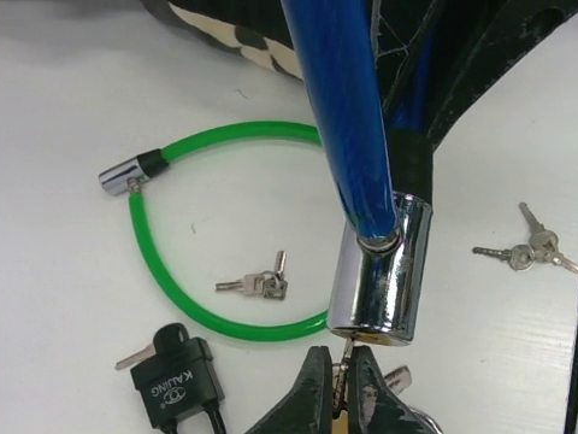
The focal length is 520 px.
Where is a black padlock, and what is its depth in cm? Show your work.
Location: (177, 385)
Edges: (143, 401), (217, 380)
Apparent size = √((217 − 143)² + (401 − 380)²) = 77 px
Physical size ≈ 5.4 cm
Depth = focal length × physical size / apparent size = 520 × 5.4 / 77 = 36.5 cm
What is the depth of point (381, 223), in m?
0.12
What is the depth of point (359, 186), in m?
0.11
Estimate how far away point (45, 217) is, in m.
0.46
